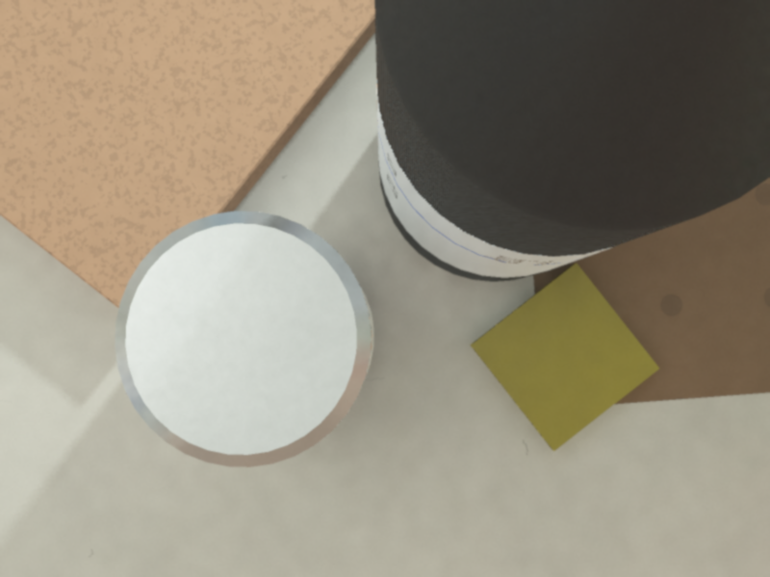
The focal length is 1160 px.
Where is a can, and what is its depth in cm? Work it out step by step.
Pixel: (243, 338)
Edge pixels: (124, 291), (361, 386)
Apparent size = sqrt((361 - 124)^2 + (386 - 291)^2) = 255 px
Actual size: about 7.3 cm
Depth = focal length * actual size / apparent size = 1160 * 7.3 / 255 = 33.2 cm
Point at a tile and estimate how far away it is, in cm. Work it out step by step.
Pixel: (564, 357)
Edge pixels: (522, 303), (605, 409)
Apparent size = sqrt((605 - 522)^2 + (409 - 303)^2) = 135 px
Actual size: about 5.0 cm
Depth = focal length * actual size / apparent size = 1160 * 5.0 / 135 = 43.0 cm
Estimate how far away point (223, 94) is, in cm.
42.0
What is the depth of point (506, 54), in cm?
18.1
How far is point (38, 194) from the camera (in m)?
0.419
